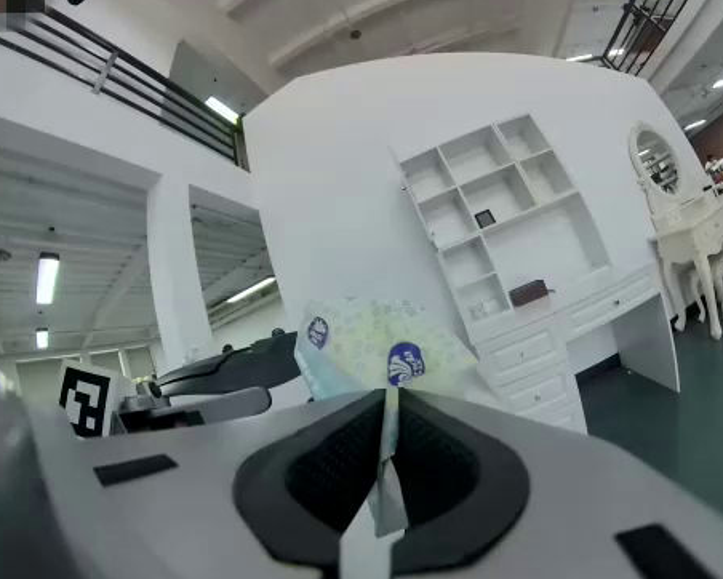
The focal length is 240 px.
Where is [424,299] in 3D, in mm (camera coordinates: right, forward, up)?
(447, 1676, -77)

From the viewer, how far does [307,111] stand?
200.5 cm

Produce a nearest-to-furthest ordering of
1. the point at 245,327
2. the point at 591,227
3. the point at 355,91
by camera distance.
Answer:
the point at 591,227 → the point at 355,91 → the point at 245,327

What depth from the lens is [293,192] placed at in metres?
2.065

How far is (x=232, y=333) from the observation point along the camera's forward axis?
13.803 ft

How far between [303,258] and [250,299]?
8.099 feet

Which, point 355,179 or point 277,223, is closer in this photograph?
point 355,179

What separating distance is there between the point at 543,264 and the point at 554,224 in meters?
0.303

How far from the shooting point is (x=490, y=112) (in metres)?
1.413

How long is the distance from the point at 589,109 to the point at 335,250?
241.9cm

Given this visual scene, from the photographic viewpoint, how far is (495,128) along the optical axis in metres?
1.249

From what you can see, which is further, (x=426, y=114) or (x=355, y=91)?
(x=355, y=91)

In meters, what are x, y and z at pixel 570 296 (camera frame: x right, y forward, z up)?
(1.029, 0.948, -0.053)

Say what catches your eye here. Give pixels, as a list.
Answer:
- pack (365, 343)

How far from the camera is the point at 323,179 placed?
1.946 meters

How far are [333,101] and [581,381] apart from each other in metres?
3.153

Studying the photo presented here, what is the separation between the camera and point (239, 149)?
8.026 feet

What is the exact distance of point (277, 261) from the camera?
213.8cm
